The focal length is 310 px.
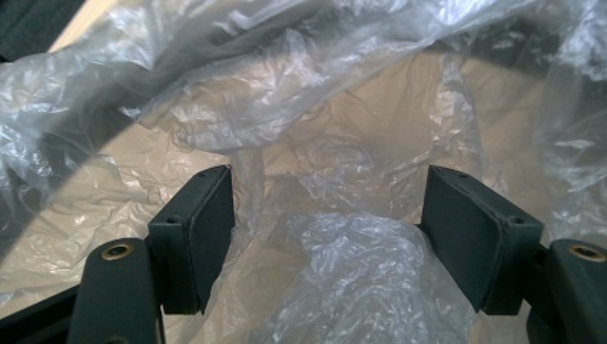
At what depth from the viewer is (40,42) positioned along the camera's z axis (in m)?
1.295

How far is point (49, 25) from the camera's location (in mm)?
1322

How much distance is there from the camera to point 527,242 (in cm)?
5.8

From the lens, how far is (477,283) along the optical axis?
2.56 inches

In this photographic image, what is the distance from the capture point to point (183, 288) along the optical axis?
0.202 ft

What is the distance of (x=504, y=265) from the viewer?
0.194ft
